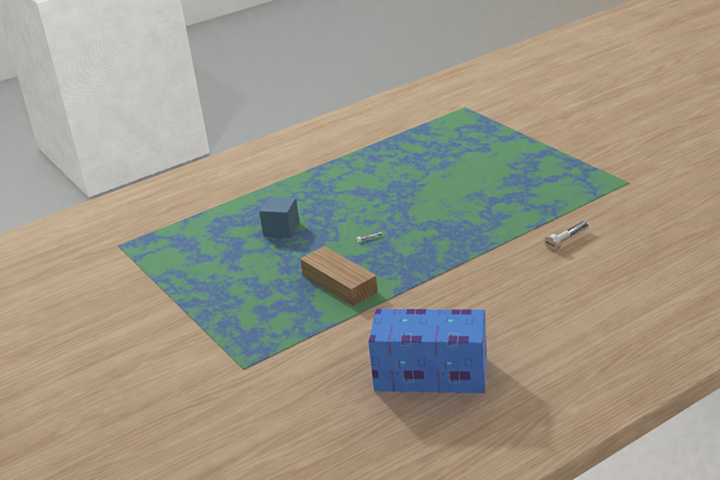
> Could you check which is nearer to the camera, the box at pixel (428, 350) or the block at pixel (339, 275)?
box
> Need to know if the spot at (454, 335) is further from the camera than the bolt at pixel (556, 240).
nope
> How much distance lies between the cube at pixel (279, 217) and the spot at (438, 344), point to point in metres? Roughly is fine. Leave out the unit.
0.4
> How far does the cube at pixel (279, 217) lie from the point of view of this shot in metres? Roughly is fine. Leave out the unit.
1.5
